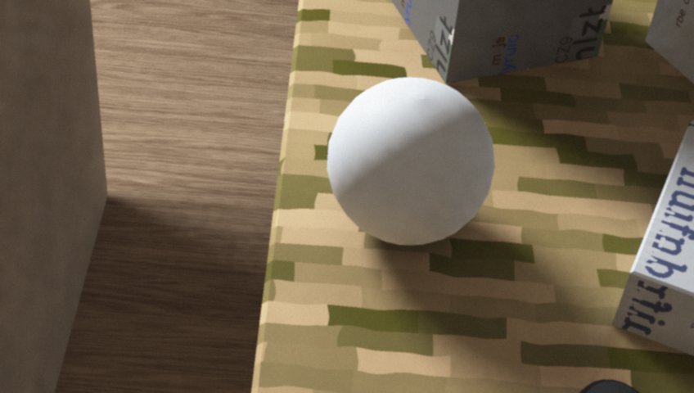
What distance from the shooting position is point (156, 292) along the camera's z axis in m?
1.26

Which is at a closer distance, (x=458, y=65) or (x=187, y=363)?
(x=458, y=65)

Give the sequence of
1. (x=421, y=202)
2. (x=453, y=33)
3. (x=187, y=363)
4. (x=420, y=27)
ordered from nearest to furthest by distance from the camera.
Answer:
(x=421, y=202) < (x=453, y=33) < (x=420, y=27) < (x=187, y=363)

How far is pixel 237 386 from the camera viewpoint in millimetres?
1185

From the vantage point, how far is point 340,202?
0.40 m

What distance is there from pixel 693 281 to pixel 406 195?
0.310ft

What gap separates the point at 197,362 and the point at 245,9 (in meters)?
0.61

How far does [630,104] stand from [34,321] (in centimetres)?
70.9

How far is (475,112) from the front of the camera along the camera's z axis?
0.40 meters

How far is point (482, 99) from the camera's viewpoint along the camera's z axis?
0.48 meters

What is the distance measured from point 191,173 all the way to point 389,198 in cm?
103.9

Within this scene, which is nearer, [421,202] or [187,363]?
[421,202]

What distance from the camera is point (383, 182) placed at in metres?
0.38

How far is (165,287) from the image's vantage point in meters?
1.27

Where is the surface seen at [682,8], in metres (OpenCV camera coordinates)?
(0.137, -0.077, 0.487)

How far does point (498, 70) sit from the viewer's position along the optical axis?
0.49 m

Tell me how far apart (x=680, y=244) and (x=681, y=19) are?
138 millimetres

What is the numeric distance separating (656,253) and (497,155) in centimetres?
8.8

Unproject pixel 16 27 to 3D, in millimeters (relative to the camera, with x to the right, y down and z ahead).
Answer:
(-254, -130, 917)

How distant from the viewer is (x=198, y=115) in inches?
58.15

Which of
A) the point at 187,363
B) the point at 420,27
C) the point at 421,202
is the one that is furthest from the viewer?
the point at 187,363

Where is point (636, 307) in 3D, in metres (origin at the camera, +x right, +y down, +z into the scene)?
(0.094, 0.036, 0.386)
